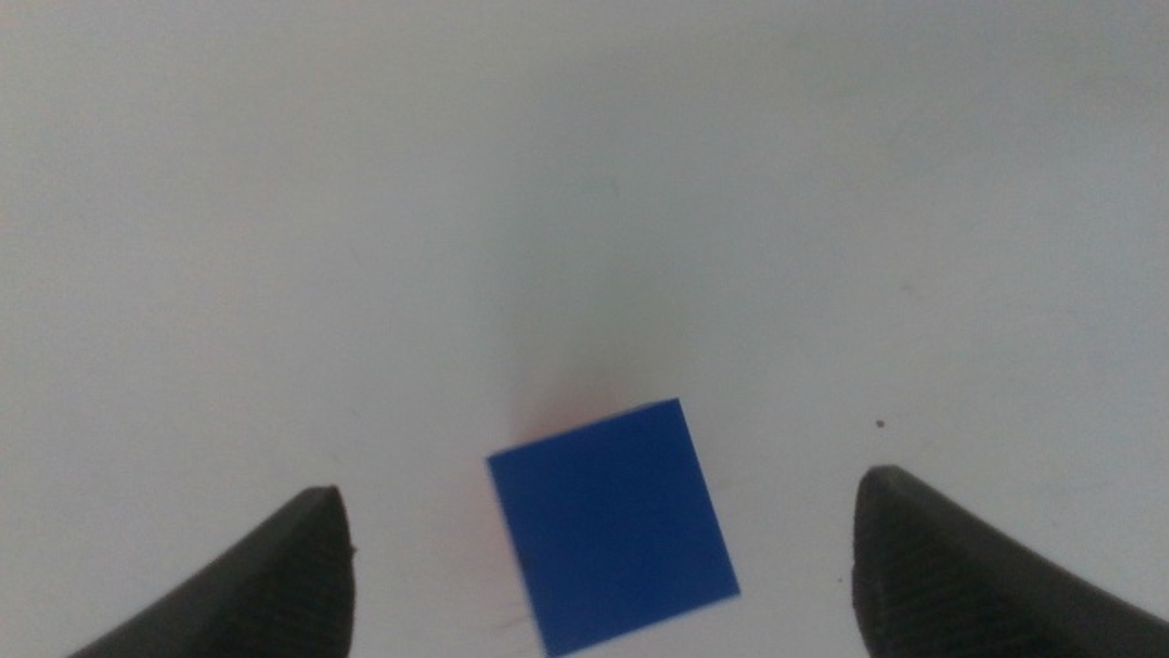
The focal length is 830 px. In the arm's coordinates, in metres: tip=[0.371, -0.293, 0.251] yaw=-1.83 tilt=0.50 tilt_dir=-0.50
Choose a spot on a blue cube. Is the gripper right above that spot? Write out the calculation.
Blue cube: pixel (614, 523)
Going straight down, the gripper lands at: (534, 476)
Offset right in the image ≈ 0.018 m
Offset up in the image ≈ -0.010 m
Image right, in the arm's axes = (cos(yaw), sin(yaw)) = (cos(-1.83), sin(-1.83)) = (-0.256, -0.967)
Image up, in the arm's axes = (-sin(yaw), cos(yaw)) = (0.967, -0.256)
Move = offset right × image right + offset up × image up = 0.018 × (-0.256, -0.967) + (-0.010) × (0.967, -0.256) = (-0.014, -0.015) m
Target = tip + move = (0.371, -0.293) + (-0.014, -0.015) = (0.357, -0.308) m
Length of the move = √((-0.014)² + (-0.015)²) = 0.021 m
Lined up (within 0.02 m)? 0.021 ≥ 0.02, so no
